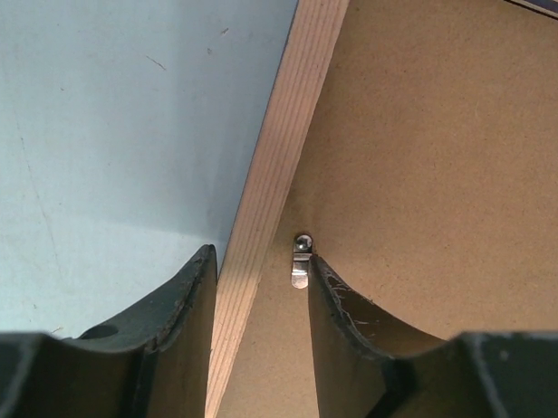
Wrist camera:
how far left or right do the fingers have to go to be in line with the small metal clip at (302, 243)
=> Right 1.4 cm.
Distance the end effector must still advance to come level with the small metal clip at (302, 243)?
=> ~1.0 cm.
